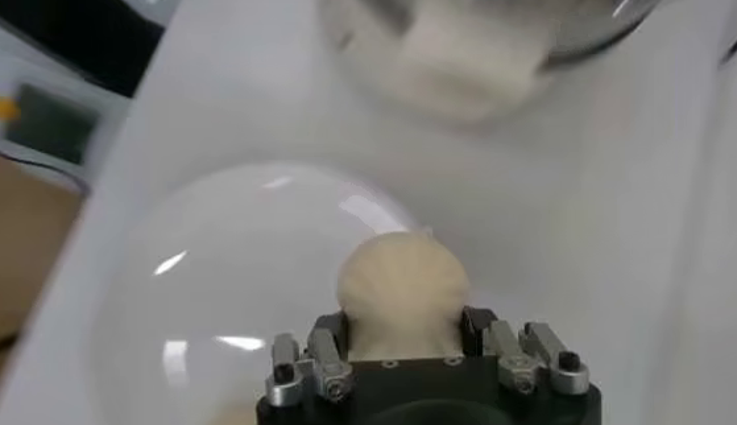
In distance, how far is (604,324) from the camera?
0.456m

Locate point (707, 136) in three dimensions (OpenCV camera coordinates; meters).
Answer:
(0.407, -0.091, 0.505)

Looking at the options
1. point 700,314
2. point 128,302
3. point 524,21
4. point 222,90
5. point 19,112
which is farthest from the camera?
point 19,112

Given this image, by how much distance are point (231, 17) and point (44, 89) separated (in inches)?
25.93

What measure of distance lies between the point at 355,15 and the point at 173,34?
0.193 m

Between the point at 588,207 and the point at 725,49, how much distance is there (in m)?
0.279

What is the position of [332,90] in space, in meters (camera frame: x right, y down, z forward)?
(-0.036, -0.125, 0.449)

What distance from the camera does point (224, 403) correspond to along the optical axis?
39.0 cm

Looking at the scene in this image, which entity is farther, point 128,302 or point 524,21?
point 128,302

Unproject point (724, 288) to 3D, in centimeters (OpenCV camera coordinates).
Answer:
(41.0, 8.7, 48.0)

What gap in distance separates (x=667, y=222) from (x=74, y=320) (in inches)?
24.18

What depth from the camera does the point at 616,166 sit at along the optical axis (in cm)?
48.4

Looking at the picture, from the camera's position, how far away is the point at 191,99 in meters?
0.426

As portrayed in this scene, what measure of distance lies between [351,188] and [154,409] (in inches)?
10.30

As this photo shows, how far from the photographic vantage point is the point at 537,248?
45.7 centimetres

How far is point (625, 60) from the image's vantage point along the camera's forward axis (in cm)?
50.4

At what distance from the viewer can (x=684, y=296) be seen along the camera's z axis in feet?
1.550

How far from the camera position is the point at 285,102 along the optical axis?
0.440m

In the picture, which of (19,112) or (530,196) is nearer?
(530,196)

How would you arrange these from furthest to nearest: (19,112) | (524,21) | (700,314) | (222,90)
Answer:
1. (19,112)
2. (700,314)
3. (222,90)
4. (524,21)

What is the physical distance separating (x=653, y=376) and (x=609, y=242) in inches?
6.01

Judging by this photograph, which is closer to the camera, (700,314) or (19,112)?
(700,314)

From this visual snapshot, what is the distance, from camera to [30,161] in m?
0.866
